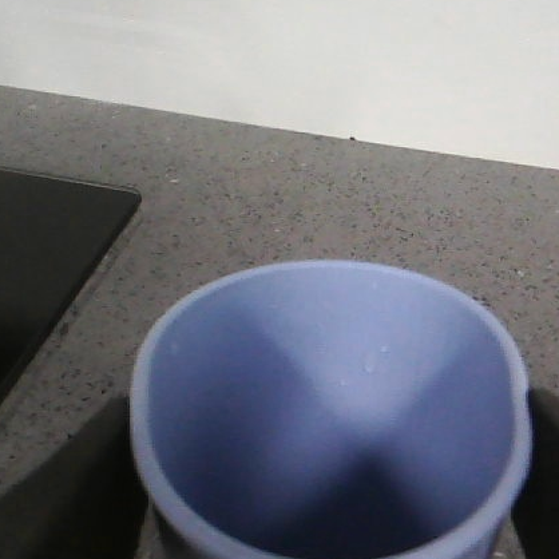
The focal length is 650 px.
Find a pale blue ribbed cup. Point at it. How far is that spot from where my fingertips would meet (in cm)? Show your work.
Where the fingertips would meet: at (335, 443), depth ~ 11.7 cm
Pale blue ribbed cup: at (330, 412), depth ~ 15.9 cm
Ahead = object depth - fingertip depth = 15.9 - 11.7 = 4.2 cm
Right of the fingertips ~ -0.1 cm
Down from the fingertips ~ 0.4 cm
Total distance = sqrt(ahead**2 + right**2 + down**2) = sqrt(4.2**2 + (-0.1)**2 + 0.4**2) = 4.2 cm
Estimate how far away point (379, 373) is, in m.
0.156
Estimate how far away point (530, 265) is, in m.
0.341
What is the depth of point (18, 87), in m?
0.447
